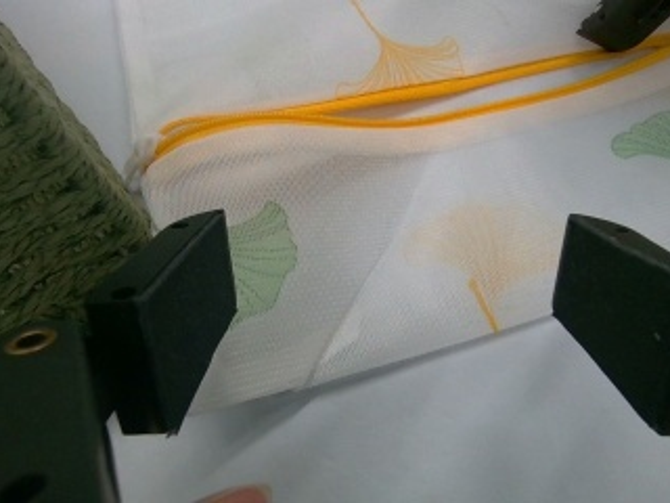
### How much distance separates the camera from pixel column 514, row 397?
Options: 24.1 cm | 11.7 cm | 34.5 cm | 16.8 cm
11.7 cm

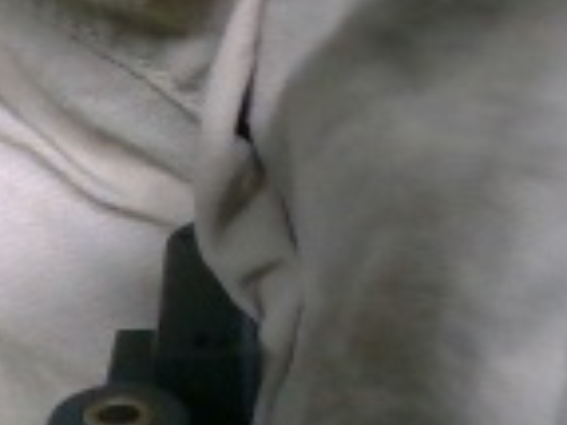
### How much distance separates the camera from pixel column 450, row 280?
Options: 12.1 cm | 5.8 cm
5.8 cm

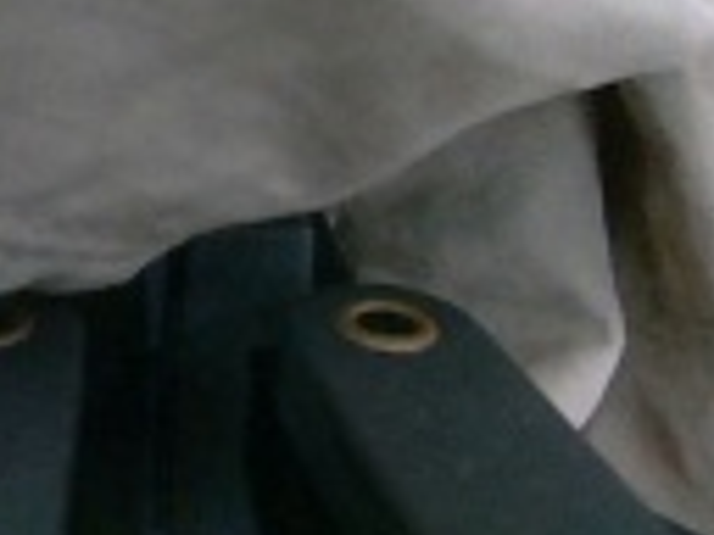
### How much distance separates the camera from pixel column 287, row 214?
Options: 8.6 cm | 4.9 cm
8.6 cm

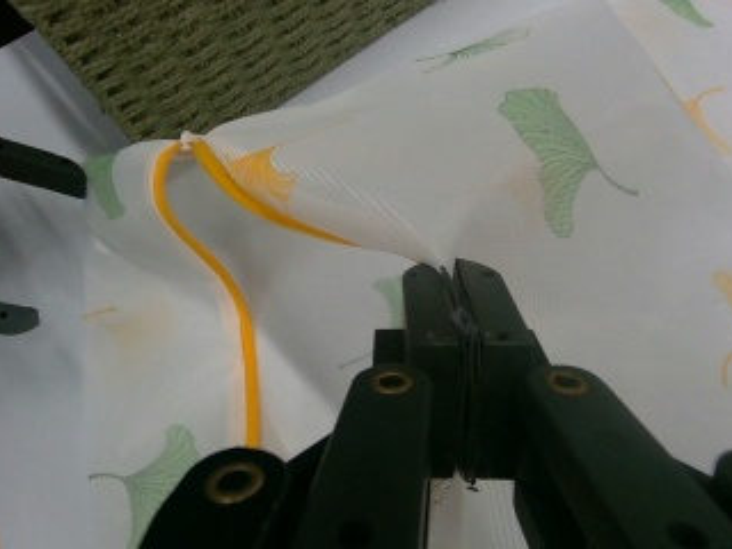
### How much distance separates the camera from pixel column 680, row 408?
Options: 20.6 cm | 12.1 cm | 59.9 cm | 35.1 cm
20.6 cm

